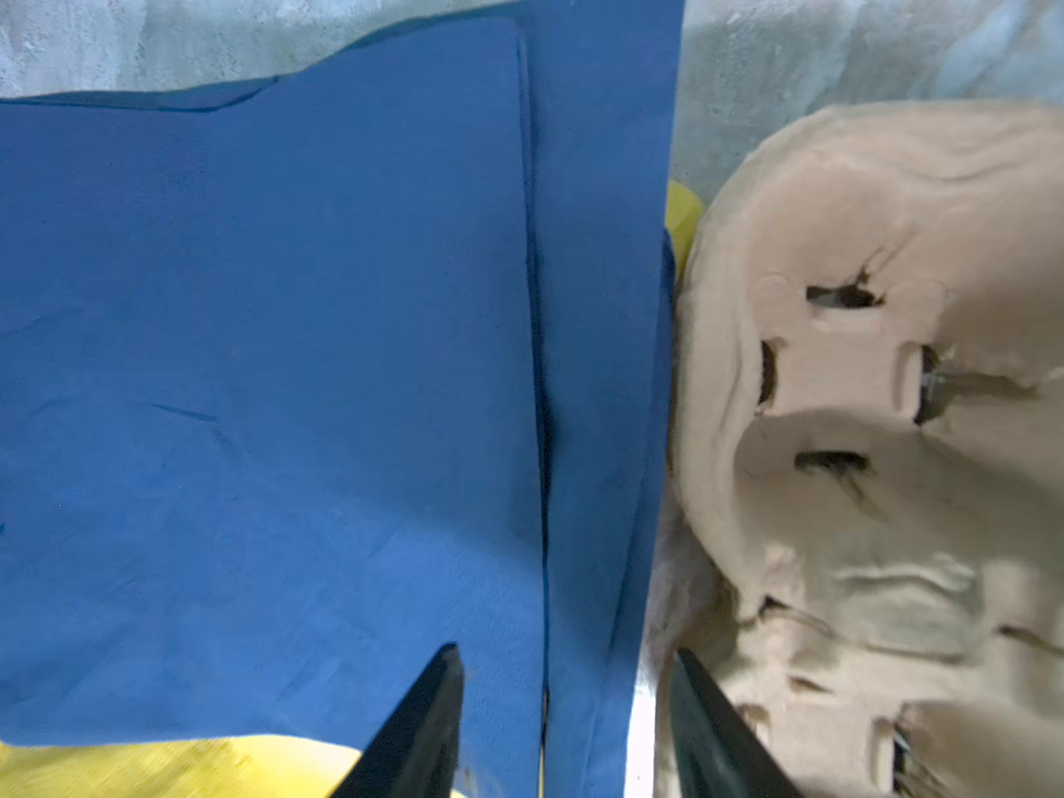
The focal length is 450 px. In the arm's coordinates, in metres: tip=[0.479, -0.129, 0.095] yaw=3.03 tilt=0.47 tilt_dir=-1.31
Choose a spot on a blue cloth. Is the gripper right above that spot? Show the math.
Blue cloth: at (237, 417)
Going straight down, the gripper lands at: (570, 632)
Error right in the picture ~ -0.102 m
Error up in the picture ~ 0.048 m
Picture right, in the arm's axes = (cos(yaw), sin(yaw)) = (cos(3.03), sin(3.03)) = (-0.994, 0.111)
Picture up, in the arm's axes = (-sin(yaw), cos(yaw)) = (-0.111, -0.994)
Move = error right * picture right + error up * picture up = -0.102 * (-0.994, 0.111) + 0.048 * (-0.111, -0.994) = (0.096, -0.059) m
Target = tip + move = (0.479, -0.129) + (0.096, -0.059) = (0.575, -0.188) m
Length of the move = sqrt(0.096**2 + (-0.059)**2) = 0.113 m
Lined up (within 0.02 m)? 0.113 >= 0.02, so no
